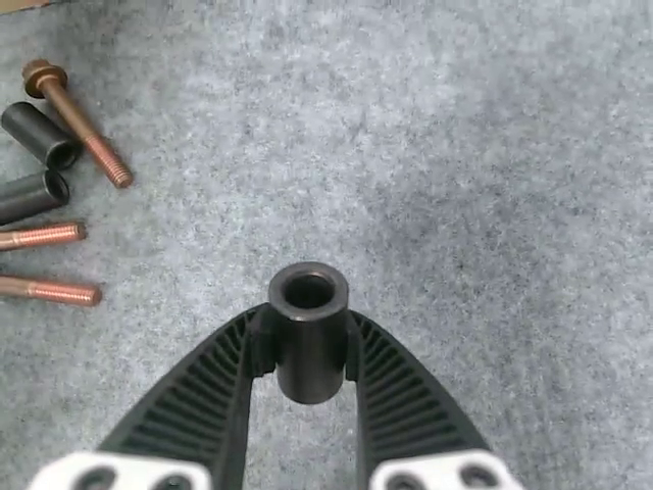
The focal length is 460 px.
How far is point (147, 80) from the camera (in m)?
0.233
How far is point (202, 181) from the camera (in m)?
0.223
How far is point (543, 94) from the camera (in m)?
0.217
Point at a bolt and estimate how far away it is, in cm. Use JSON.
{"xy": [46, 81], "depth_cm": 22.4}
